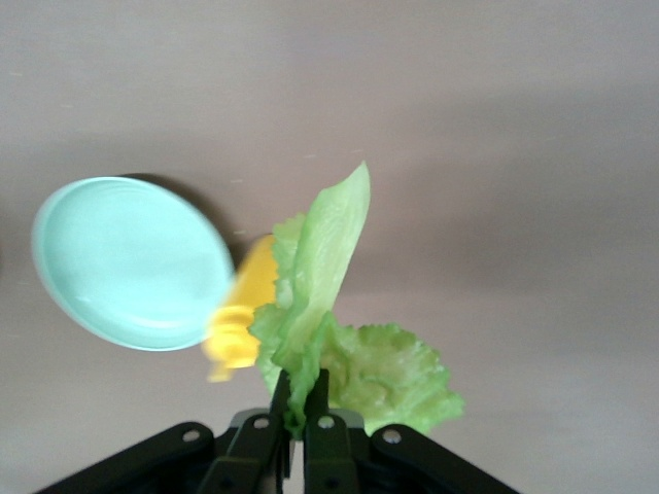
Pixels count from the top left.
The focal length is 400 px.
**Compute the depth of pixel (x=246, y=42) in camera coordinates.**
32.5 centimetres

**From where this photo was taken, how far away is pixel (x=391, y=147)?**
35.4 centimetres

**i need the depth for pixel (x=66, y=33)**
33.2 centimetres

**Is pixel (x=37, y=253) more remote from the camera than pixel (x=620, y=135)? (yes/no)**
Yes

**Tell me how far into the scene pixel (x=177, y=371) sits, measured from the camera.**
48.9 centimetres

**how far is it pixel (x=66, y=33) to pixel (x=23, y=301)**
30.5 centimetres

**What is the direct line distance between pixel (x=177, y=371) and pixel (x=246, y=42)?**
37.9 centimetres

